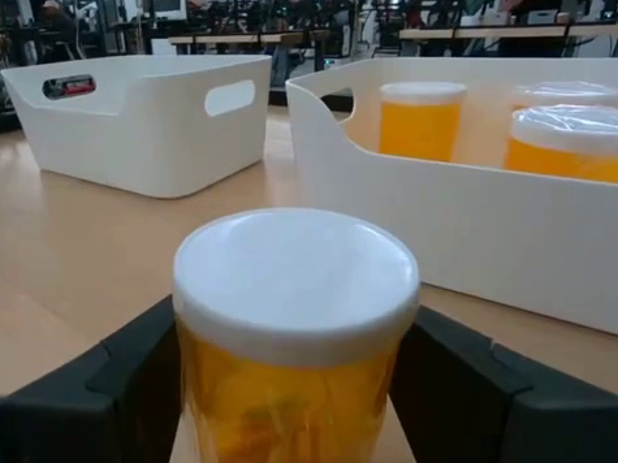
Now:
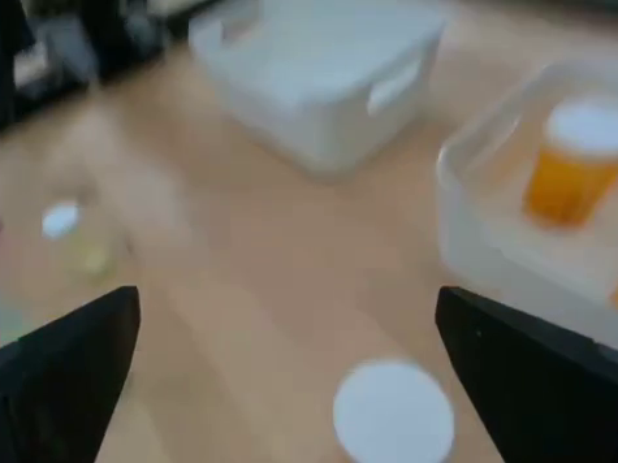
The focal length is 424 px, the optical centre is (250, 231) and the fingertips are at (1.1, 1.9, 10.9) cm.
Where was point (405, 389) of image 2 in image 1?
[296, 226]
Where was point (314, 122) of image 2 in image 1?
[145, 113]
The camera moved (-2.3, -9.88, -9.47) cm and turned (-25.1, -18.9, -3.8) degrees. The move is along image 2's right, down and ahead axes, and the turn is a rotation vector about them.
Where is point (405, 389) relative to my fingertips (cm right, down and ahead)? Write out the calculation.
In image 1: (296, 226)
Lens distortion: small
Without the rotation = (296, 226) rotated by (25.1, 18.9, 3.8) degrees = (473, 22)
Shift in y = 22 - 389 = -367 px
Pixels from centre = 22 - 231 = -209 px
Depth = (focal length × move down - pixels from centre × move ahead) / shift = (424 × (-9.88) - (-209) × (-9.47)) / (-367) = (-4189.12 - 1979.23) / (-367) = -6168.35 / (-367) = 16.8 cm
Right of the camera = (x - centre x) × depth / focal length = (405 - 250) × 16.8 / 424 = 6.1 cm
Down from the camera = (y - centre y) × depth / focal length = (389 - 231) × 16.8 / 424 = 6.3 cm
From the fingertips = (right, down, depth) - fingertips = (6.1, 6.3, 16.8) - (1.1, 1.9, 10.9) = (5.0, 4.4, 5.9) cm
Would closing now pinch that exact spot? no
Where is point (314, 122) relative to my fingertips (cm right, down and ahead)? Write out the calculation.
In image 1: (145, 113)
Lens distortion: small
Without the rotation = (145, 113) rotated by (25.1, 18.9, 3.8) degrees = (298, -131)
Shift in y = -131 - 122 = -253 px
Pixels from centre = -131 - 231 = -362 px
Depth = (focal length × move down - pixels from centre × move ahead) / shift = (424 × (-9.88) - (-362) × (-9.47)) / (-253) = (-4189.12 - 3428.14) / (-253) = -7617.26 / (-253) = 30.1 cm
Right of the camera = (x - centre x) × depth / focal length = (314 - 250) × 30.1 / 424 = 4.5 cm
Down from the camera = (y - centre y) × depth / focal length = (122 - 231) × 30.1 / 424 = -7.7 cm
From the fingertips = (right, down, depth) - fingertips = (4.5, -7.7, 30.1) - (1.1, 1.9, 10.9) = (3.4, -9.6, 19.2) cm
Would closing now pinch that exact spot? no
